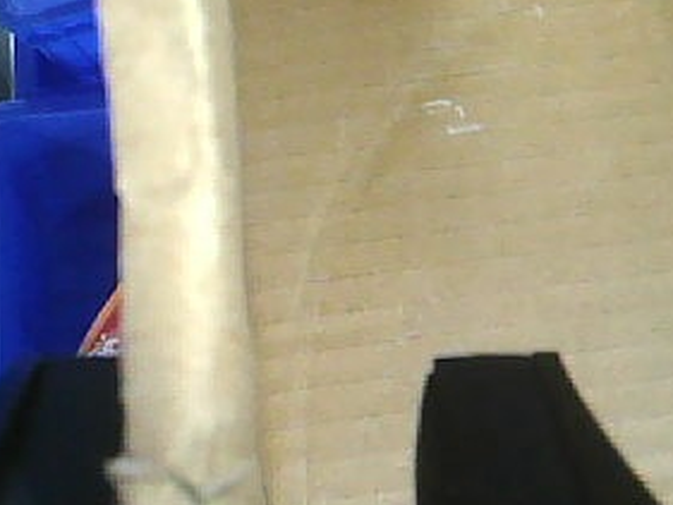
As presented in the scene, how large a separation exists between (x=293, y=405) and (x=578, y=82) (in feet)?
0.356

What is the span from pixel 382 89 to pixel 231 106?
8.16 inches

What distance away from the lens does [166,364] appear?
87mm

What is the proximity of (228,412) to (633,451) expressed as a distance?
0.690 feet

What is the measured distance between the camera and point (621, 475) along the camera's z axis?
9.0 cm

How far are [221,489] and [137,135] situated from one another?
0.027 meters

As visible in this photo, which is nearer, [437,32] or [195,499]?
[195,499]

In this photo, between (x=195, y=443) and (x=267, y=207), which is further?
(x=267, y=207)

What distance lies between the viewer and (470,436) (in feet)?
0.303

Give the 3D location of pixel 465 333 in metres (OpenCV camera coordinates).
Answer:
(0.030, 0.019, 0.284)

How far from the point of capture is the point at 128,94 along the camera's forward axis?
0.299 feet

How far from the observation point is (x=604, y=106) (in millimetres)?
301

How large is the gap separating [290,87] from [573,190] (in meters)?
0.074

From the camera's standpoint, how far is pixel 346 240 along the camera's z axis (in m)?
0.289

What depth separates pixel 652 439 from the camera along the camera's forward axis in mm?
282

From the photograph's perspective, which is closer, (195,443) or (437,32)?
(195,443)

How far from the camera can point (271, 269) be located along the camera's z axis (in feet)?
0.943

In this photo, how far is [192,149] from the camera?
0.091 metres

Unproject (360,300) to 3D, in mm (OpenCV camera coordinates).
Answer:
(6, 11, 286)

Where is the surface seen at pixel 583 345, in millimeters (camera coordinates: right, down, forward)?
(57, 21, 285)

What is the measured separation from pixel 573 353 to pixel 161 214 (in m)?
0.208
